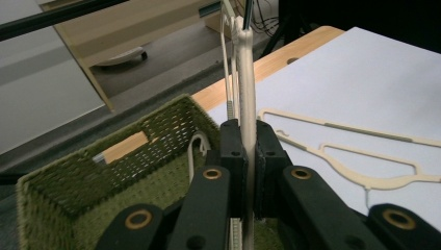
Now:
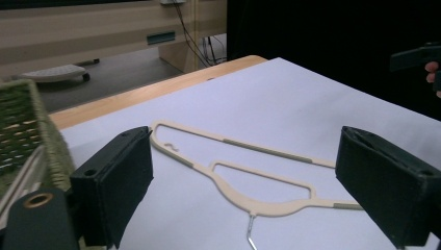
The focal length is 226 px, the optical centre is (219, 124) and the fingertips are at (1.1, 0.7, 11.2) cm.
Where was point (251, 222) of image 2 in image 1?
[367, 194]
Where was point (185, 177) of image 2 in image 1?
[302, 159]
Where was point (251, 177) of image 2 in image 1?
[358, 157]
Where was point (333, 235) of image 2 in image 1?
out of view
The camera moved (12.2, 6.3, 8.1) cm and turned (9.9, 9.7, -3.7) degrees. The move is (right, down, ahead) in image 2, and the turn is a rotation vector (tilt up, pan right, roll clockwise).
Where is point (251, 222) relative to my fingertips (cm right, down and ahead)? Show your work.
Same point in image 1: (367, 194)
Lens distortion: small
Without the rotation = (367, 194) rotated by (-9.9, -9.7, 3.7) degrees = (320, 239)
Parallax in x = 320 - 251 = 69 px
Pixels from centre = 320 - 219 = 101 px
Depth = (focal length · move right - pixels from centre · move ahead) / parallax = (226 · 12.2 - 101 · 8.1) / 69 = (2757.2 - 818.1) / 69 = 1939.1 / 69 = 28.1 cm
Right of the camera = (x - centre x) · depth / focal length = (251 - 219) · 28.1 / 226 = 4.0 cm
Down from the camera = (y - centre y) · depth / focal length = (222 - 124) · 28.1 / 226 = 12.2 cm
Offset = (right, down, depth) - fingertips = (4.0, 12.2, 28.1) - (1.1, 0.7, 11.2) = (2.9, 11.5, 16.9) cm
Is that point where the fingertips would close? no
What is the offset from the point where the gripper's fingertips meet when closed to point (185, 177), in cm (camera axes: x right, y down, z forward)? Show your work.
Same point in image 1: (302, 159)
Lens distortion: small
Without the rotation = (302, 159) rotated by (-9.9, -9.7, 3.7) degrees = (260, 202)
Parallax in x = 260 - 185 = 75 px
Pixels from centre = 260 - 219 = 41 px
Depth = (focal length · move right - pixels from centre · move ahead) / parallax = (226 · 12.2 - 41 · 8.1) / 75 = (2757.2 - 332.1) / 75 = 2425.1 / 75 = 32.3 cm
Right of the camera = (x - centre x) · depth / focal length = (185 - 219) · 32.3 / 226 = -4.9 cm
Down from the camera = (y - centre y) · depth / focal length = (177 - 124) · 32.3 / 226 = 7.6 cm
Offset = (right, down, depth) - fingertips = (-4.9, 7.6, 32.3) - (1.1, 0.7, 11.2) = (-6.0, 6.9, 21.1) cm
Is that point where the fingertips would close? no
